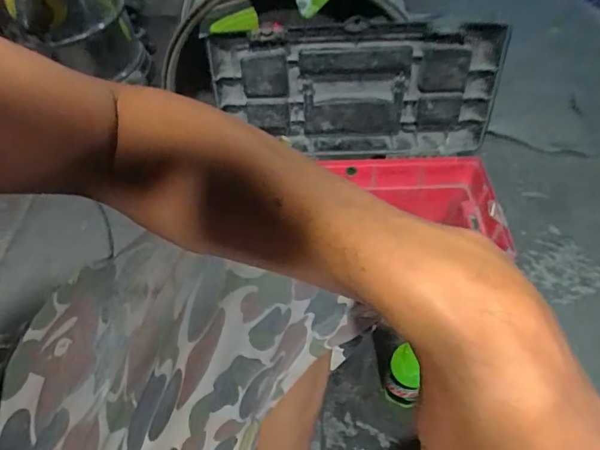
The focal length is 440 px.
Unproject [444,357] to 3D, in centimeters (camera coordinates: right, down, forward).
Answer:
(4.6, 4.2, 14.0)

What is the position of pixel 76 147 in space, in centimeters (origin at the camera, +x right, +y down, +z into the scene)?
(-11.5, -4.0, 22.9)

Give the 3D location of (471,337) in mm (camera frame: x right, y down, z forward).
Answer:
(53, 35, 138)

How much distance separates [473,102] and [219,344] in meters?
0.59

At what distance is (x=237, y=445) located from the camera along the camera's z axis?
0.29 metres

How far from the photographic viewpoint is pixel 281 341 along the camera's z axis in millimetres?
294

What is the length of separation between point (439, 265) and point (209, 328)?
0.492 feet

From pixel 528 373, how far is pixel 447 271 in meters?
0.04

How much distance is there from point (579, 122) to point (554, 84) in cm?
10.1

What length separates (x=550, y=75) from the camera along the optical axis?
3.183ft

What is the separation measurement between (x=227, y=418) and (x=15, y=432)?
4.71 inches

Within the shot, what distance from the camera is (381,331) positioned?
27.87 inches

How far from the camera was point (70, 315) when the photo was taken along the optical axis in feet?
0.94

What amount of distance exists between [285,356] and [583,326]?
23.99 inches

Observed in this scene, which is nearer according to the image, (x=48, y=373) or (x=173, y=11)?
(x=48, y=373)

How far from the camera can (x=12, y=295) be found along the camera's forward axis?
2.874 ft

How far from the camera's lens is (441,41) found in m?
0.61

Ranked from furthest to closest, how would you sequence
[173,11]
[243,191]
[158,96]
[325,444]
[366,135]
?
[173,11] > [366,135] > [325,444] > [158,96] > [243,191]

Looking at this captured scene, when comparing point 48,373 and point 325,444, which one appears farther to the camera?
point 325,444

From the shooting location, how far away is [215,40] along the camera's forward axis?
68.8cm

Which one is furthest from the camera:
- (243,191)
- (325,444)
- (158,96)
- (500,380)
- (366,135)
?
(366,135)

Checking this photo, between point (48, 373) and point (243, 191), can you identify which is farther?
point (48, 373)

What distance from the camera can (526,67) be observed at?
37.59 inches
